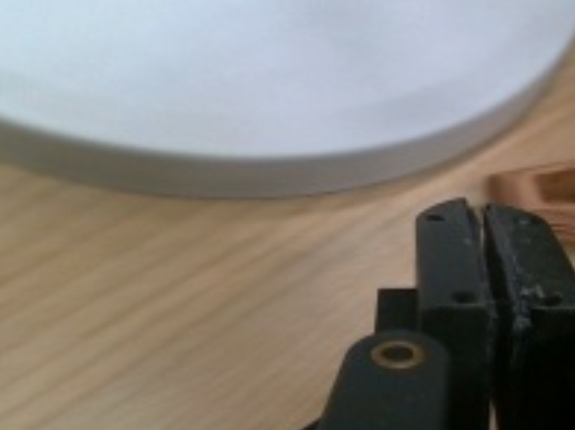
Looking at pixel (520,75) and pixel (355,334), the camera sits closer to pixel (355,334).
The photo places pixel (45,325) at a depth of 11.3 cm.
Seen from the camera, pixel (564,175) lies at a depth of 12.7 cm.
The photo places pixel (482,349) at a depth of 6.8 cm.
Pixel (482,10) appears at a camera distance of 15.5 cm.
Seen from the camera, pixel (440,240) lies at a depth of 8.1 cm.
